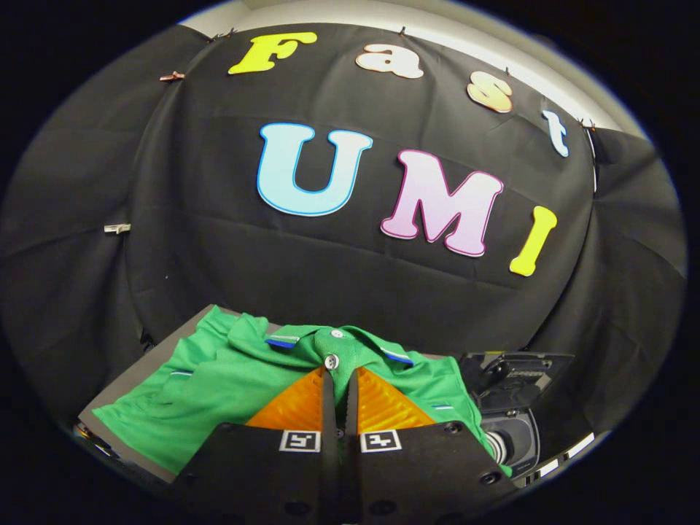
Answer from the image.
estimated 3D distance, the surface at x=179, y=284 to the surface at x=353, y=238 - 697 mm
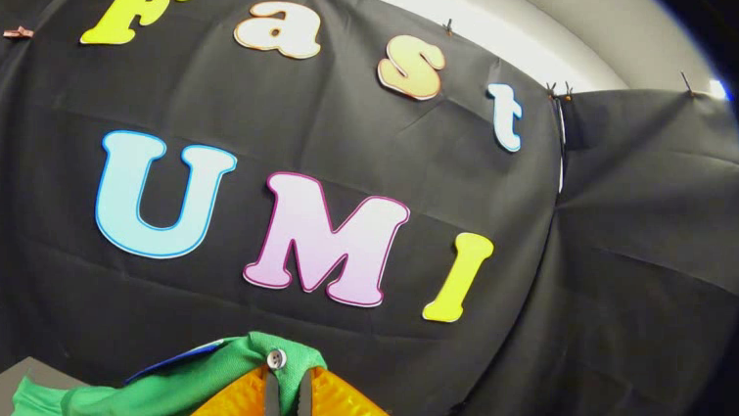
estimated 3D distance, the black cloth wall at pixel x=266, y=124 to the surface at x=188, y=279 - 461 mm
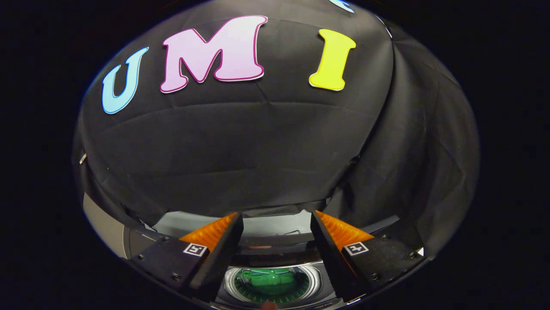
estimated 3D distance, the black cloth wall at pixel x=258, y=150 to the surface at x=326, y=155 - 328 mm
